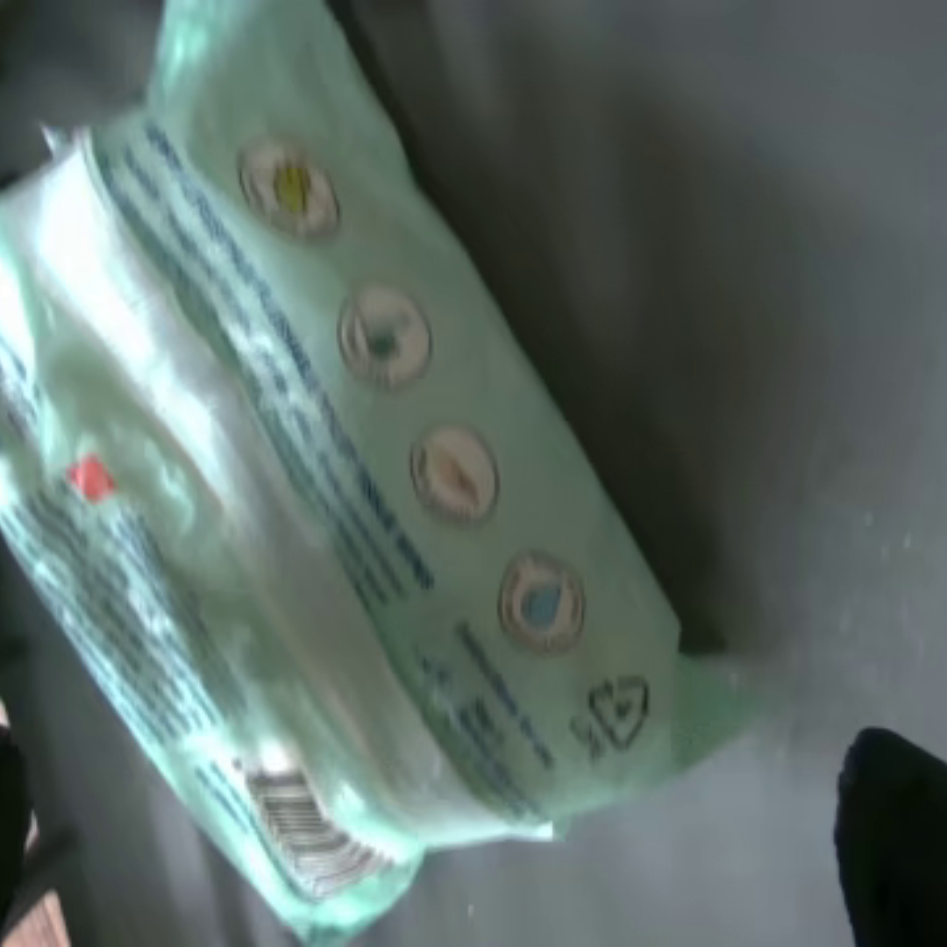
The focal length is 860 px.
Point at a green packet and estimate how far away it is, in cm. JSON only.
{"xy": [245, 416], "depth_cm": 10.2}
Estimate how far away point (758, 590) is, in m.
0.129
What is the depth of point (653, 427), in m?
0.124
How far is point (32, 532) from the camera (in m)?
0.109
